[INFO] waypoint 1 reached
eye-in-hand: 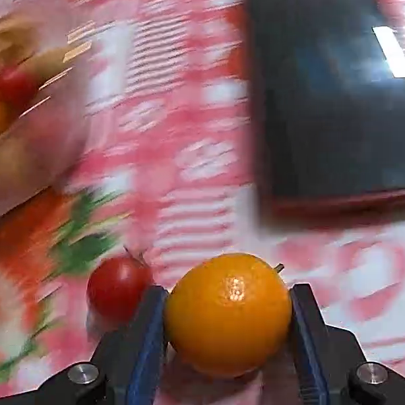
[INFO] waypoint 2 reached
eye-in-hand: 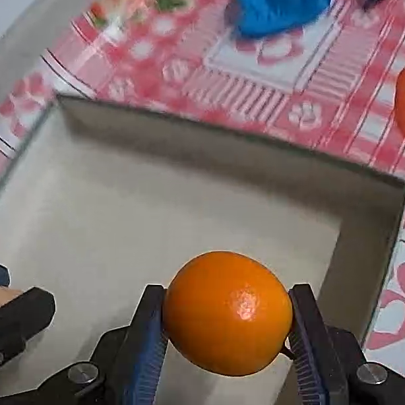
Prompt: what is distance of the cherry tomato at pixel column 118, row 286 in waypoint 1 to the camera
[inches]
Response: 4.8 in.

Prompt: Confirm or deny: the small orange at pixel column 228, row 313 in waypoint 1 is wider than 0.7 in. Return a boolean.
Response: True

